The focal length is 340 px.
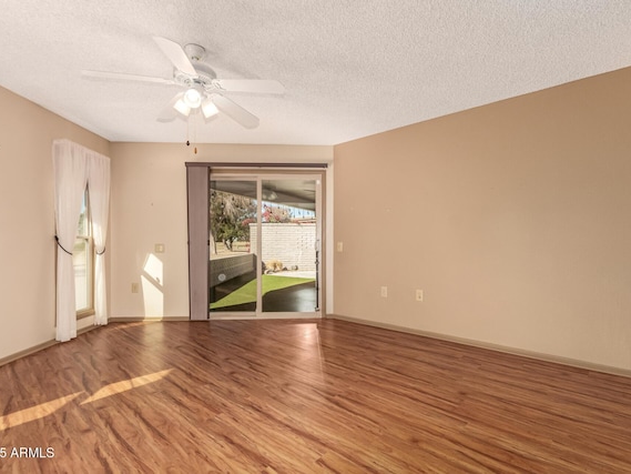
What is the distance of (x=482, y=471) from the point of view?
1621 millimetres

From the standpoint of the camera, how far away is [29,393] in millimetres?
2608

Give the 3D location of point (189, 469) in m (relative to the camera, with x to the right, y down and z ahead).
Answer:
(-0.62, 1.15, 1.71)

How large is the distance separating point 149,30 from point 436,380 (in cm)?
333

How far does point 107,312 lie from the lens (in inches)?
188

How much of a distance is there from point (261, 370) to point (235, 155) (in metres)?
3.14

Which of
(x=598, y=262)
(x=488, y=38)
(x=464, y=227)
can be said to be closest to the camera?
(x=488, y=38)

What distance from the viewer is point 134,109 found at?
12.2 ft

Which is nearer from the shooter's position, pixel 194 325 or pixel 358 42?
pixel 358 42

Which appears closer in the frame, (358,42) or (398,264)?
(358,42)

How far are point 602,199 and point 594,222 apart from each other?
0.69ft

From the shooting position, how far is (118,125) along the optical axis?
426 centimetres

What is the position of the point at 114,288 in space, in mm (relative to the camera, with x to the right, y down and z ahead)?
(-2835, 724, 4933)

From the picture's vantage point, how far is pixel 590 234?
2903 mm

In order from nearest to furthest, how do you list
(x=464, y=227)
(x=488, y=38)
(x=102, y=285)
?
(x=488, y=38) < (x=464, y=227) < (x=102, y=285)

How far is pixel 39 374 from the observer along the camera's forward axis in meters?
2.97

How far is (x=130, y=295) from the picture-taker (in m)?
4.93

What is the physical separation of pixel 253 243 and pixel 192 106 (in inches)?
108

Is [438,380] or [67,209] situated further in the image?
[67,209]

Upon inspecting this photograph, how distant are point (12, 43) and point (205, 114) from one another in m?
1.37

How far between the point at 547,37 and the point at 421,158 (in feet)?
6.08

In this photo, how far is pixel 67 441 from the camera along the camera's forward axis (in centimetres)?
197

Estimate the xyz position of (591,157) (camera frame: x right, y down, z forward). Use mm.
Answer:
(2468, -713, 2907)
